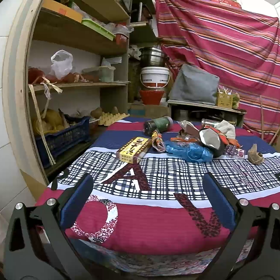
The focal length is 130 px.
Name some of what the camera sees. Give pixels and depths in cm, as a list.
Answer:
- black-and-white pouch (210, 140): 30.8 cm
- dark jar (158, 125): 49.1 cm
- yellow box (133, 149): 34.8 cm
- blue plastic bag (186, 151): 31.4 cm
- table (158, 224): 16.4 cm
- brown crumpled scrap (254, 154): 27.0 cm

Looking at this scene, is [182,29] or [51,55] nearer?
[51,55]

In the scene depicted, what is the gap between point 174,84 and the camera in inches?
49.30

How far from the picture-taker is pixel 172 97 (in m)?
1.301

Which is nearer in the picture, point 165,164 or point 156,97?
point 165,164

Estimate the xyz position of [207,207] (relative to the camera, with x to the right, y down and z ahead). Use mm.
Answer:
(112, 116, 184)

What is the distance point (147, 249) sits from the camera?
5.07 inches

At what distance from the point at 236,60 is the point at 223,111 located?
2.360ft

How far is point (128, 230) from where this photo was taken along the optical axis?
15.5 centimetres

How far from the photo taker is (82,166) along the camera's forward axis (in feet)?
0.979

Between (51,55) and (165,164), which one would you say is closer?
(165,164)

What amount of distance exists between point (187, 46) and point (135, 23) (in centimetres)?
68.7

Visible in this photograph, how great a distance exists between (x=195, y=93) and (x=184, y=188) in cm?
111.9

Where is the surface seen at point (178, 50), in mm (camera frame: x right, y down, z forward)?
(429, -1011, 1221)

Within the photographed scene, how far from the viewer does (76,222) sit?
157mm

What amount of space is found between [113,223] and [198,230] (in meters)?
0.122

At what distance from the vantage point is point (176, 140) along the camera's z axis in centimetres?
34.1

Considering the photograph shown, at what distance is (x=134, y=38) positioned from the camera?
1.145m
